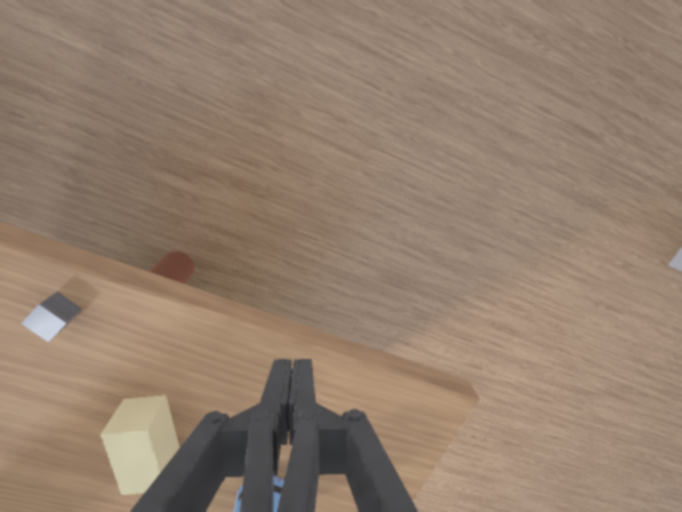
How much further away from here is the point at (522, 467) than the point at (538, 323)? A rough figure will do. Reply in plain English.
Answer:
by 21 cm
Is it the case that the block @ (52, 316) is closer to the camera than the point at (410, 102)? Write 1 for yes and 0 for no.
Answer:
1
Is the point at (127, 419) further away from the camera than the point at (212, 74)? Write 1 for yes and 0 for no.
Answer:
0
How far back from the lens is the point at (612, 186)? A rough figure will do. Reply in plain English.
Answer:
109 cm from the camera.
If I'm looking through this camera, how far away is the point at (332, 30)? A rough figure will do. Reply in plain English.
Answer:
Somewhere near 92 cm.
